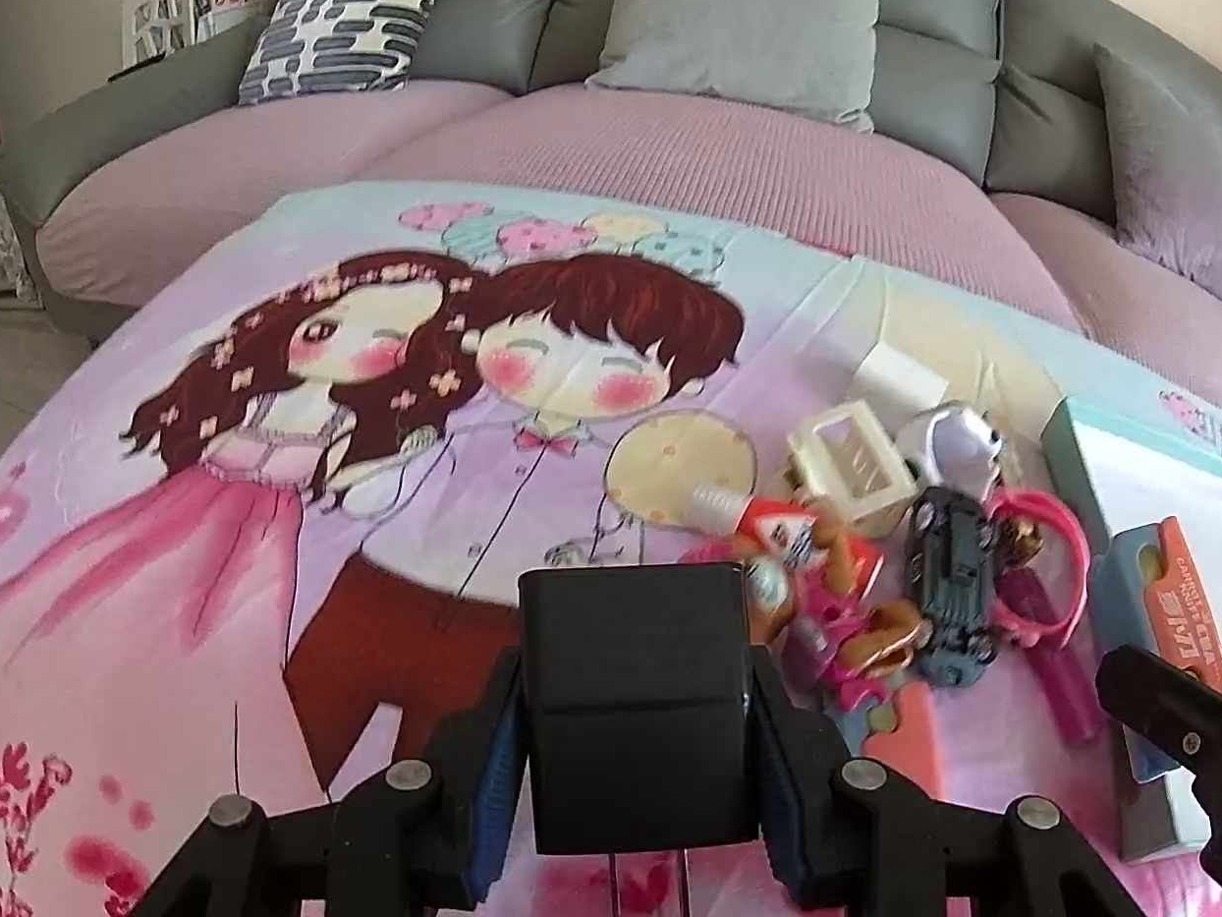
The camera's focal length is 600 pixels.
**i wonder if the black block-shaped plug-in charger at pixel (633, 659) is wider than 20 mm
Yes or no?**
yes

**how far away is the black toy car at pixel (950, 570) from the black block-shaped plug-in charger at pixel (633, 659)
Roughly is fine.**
146 mm

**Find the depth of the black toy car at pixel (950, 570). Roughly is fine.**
191 mm

